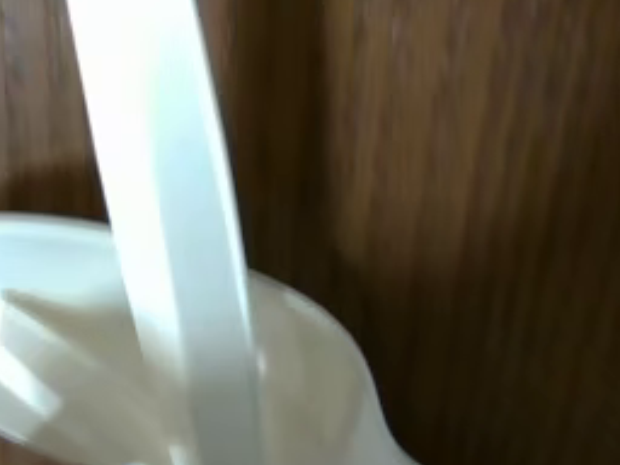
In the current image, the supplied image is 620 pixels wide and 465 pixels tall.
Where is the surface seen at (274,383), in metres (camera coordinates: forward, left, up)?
(0.092, 0.004, -0.018)

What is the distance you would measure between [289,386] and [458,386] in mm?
26

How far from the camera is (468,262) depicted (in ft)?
0.325

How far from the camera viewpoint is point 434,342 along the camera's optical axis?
0.103 meters

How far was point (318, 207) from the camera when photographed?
9.4 centimetres

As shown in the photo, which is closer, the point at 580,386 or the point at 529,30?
the point at 529,30

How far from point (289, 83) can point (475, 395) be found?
4.9cm

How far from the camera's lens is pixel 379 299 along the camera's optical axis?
10.0 cm

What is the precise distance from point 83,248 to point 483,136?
0.046 metres

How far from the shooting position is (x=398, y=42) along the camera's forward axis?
87 millimetres

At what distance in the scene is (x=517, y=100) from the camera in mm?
91

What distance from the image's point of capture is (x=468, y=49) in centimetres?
8.8

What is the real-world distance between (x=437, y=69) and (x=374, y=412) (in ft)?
0.139

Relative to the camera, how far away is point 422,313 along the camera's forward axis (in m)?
0.102

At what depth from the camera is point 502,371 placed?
10.7 cm

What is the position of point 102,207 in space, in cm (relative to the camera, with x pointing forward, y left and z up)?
(9.0, 2.4, 0.3)

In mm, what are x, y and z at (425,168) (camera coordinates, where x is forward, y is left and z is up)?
(93, -12, 7)
